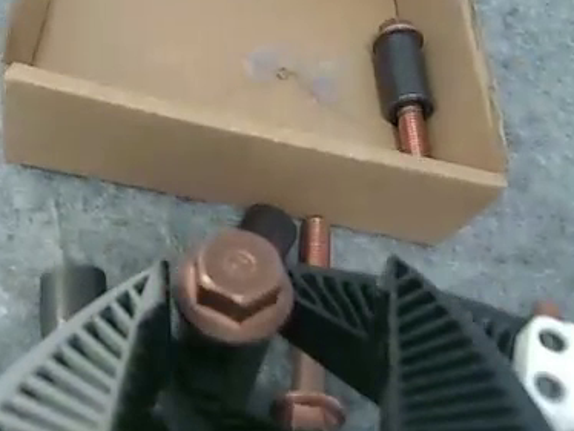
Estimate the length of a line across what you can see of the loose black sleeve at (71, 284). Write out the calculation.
Real size ≈ 1.9 cm
Edge pixels: (38, 309), (96, 266)
Size in the image = √((96 − 38)² + (309 − 266)²) = 72 px
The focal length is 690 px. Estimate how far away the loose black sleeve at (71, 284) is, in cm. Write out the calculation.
Distance = focal length × real size ÷ size in the image = 690 × 1.9 ÷ 72 = 18.2 cm
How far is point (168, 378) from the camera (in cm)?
12.5
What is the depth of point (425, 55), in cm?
27.0
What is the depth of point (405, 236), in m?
0.235
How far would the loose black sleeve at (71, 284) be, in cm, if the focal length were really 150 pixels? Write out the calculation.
Distance = focal length × real size ÷ size in the image = 150 × 1.9 ÷ 72 = 4.0 cm
